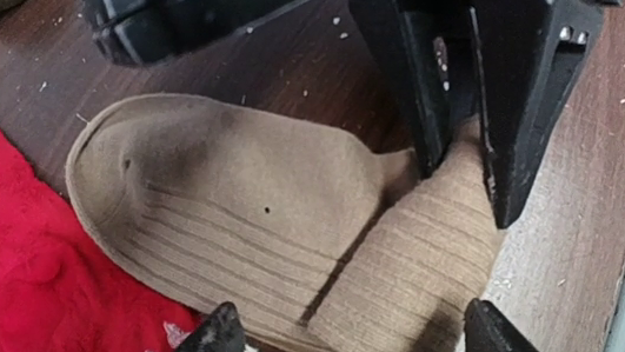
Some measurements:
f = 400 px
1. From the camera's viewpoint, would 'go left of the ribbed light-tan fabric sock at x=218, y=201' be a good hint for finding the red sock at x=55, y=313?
Yes
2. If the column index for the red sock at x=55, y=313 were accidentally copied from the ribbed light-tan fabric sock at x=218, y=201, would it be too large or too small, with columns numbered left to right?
Too large
